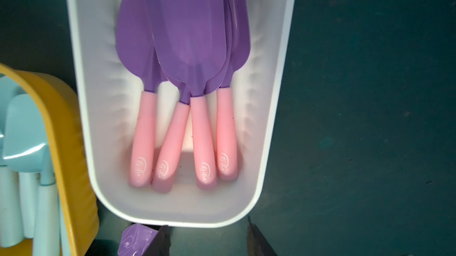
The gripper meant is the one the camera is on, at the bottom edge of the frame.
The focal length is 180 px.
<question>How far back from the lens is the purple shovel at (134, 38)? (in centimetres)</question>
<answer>Depth: 17.3 centimetres.</answer>
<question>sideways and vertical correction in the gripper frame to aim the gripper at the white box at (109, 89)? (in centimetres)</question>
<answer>Move the gripper 9.5 centimetres left and 5.0 centimetres up.</answer>
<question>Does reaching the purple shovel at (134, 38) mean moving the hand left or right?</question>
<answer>Left, judging by the image.</answer>
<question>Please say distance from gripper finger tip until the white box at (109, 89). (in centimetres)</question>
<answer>Approximately 15.5 centimetres.</answer>
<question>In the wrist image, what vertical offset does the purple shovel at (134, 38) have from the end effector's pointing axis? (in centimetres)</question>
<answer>Jog 9.2 centimetres up.</answer>
